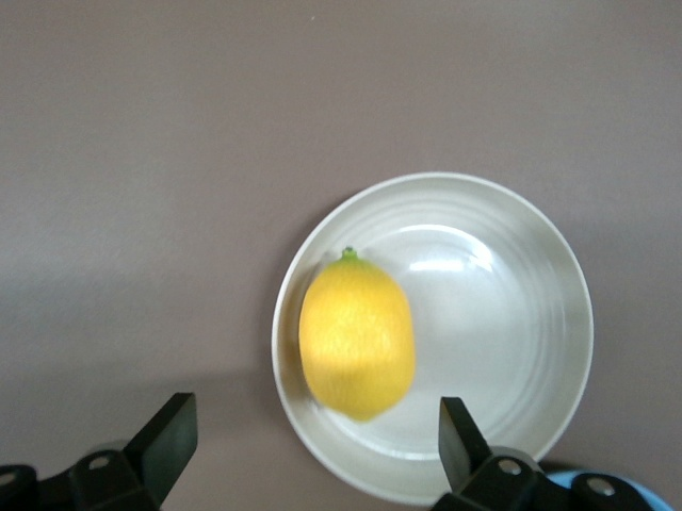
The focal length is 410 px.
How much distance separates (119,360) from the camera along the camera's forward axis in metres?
0.25

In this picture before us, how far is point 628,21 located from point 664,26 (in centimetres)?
2.7

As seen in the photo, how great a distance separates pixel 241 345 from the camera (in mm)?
254

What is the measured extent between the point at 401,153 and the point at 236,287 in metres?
0.13

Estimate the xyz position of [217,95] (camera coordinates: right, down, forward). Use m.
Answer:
(-0.077, -0.100, 0.250)

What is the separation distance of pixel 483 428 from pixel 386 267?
0.398 feet

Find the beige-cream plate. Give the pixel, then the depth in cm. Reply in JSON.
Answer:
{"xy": [512, 320], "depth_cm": 26.5}

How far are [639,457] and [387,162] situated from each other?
0.27 metres

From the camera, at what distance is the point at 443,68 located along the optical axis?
0.27m

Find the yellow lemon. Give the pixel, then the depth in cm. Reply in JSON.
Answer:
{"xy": [357, 336], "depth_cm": 20.0}

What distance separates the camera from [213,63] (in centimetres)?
24.9

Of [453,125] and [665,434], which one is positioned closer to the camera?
[453,125]

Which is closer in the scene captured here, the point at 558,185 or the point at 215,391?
the point at 215,391

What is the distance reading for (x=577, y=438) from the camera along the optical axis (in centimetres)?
28.0

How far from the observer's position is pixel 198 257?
0.25 m

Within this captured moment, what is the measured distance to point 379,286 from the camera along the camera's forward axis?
0.697ft

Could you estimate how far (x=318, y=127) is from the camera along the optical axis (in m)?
0.26

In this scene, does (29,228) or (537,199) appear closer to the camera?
(29,228)

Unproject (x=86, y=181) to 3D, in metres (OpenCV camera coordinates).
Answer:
(-0.152, -0.047, 0.242)
